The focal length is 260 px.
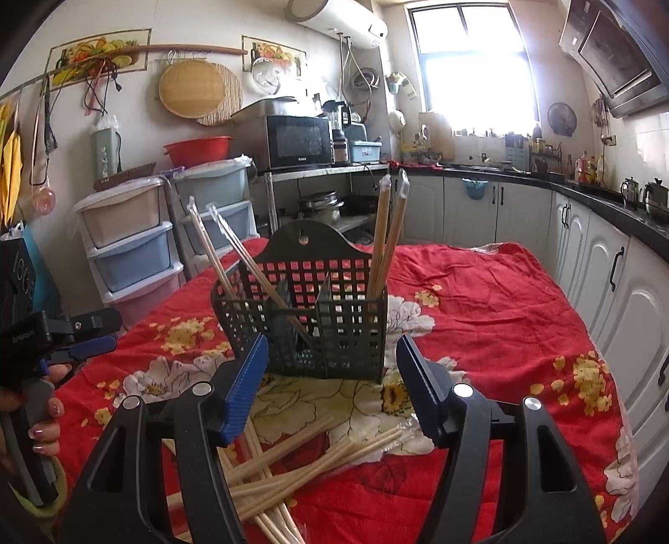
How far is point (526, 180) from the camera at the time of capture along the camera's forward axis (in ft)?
4.102

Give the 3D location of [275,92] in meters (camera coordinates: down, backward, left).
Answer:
(-1.102, -1.231, 0.339)

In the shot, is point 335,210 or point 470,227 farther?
point 470,227

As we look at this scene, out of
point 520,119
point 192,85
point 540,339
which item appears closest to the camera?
point 540,339

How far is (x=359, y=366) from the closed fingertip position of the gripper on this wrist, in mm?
138

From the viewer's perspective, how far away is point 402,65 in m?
1.810

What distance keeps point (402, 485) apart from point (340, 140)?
61.05 inches

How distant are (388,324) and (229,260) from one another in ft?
1.540

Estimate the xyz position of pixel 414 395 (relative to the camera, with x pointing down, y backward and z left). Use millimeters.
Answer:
(45, -86, -31)

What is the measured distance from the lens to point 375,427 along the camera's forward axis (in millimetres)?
204

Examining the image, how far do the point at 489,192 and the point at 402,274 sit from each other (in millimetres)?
1470

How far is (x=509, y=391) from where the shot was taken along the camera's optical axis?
196mm

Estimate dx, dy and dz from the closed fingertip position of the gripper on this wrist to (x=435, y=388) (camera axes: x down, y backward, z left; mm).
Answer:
(2, 52, -34)

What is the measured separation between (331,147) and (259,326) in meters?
1.244

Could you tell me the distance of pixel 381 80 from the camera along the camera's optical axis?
5.732 feet

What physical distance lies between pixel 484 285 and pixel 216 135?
1.343m

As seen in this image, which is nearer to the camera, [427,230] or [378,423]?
[378,423]

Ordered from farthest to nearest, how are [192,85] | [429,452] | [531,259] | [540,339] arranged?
[192,85]
[531,259]
[540,339]
[429,452]

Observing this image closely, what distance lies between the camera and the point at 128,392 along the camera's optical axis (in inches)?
9.17

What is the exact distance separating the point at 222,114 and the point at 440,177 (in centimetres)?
147.1

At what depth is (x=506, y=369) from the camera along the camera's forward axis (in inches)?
8.80

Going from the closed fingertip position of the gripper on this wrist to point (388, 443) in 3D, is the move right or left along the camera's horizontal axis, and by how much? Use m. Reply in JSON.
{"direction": "right", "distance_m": 0.048}

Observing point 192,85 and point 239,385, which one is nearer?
point 239,385

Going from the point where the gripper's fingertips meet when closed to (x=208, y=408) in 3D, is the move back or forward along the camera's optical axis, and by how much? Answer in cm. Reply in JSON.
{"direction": "back", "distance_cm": 6.2}

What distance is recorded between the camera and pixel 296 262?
0.963 ft

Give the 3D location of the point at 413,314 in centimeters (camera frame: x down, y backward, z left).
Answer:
(5.5, -35.1, -11.6)

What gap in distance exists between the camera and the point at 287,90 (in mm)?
1341
